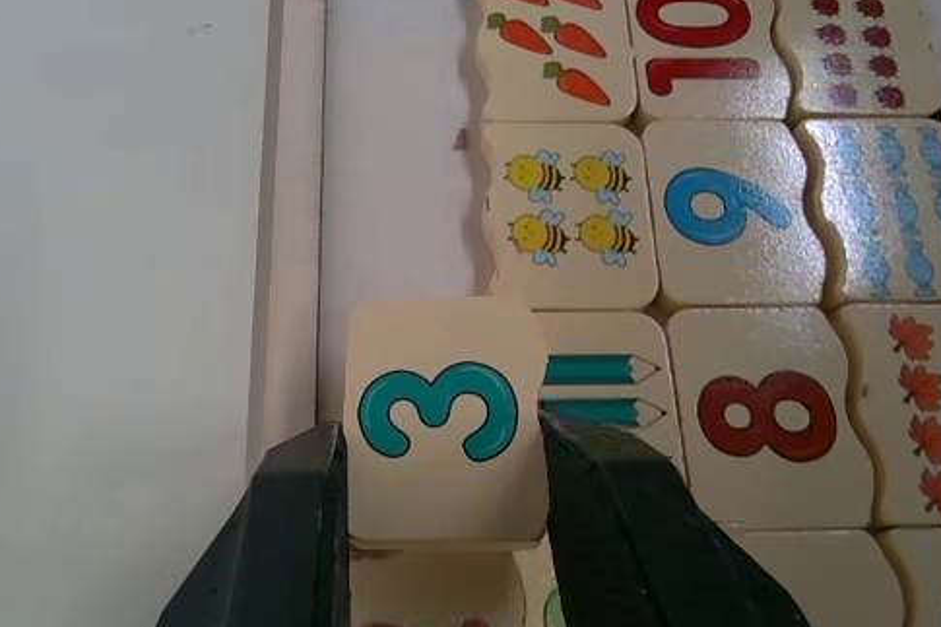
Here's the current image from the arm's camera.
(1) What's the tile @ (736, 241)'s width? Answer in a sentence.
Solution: The true width of the tile @ (736, 241) is 2.6 centimetres.
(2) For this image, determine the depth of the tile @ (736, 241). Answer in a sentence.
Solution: Measured from the camera, the tile @ (736, 241) is 12.8 centimetres away.
